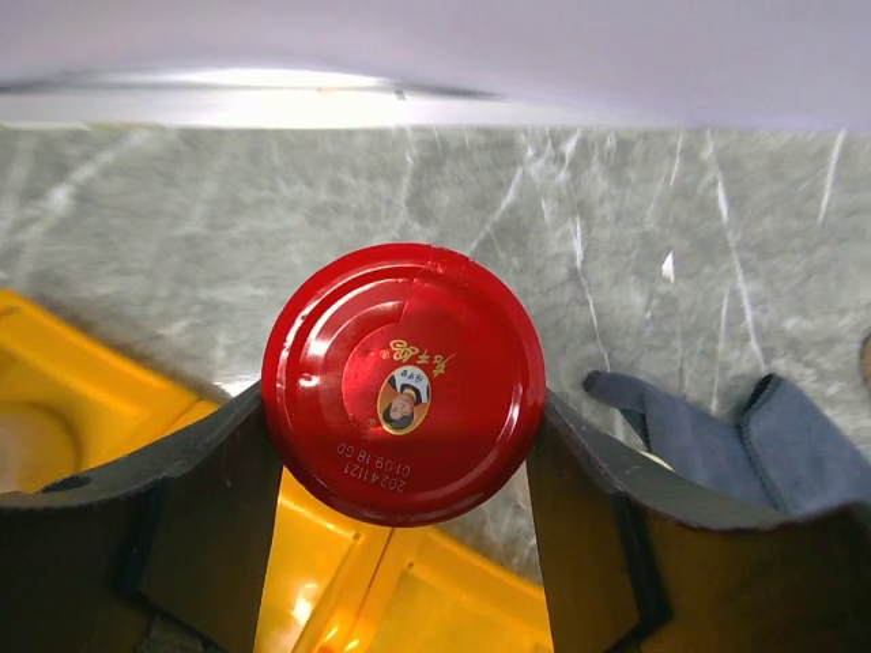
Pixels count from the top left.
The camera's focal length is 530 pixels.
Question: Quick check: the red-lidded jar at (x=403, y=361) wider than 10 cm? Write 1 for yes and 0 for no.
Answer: 0

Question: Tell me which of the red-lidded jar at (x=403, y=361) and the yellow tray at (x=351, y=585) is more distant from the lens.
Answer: That's the yellow tray.

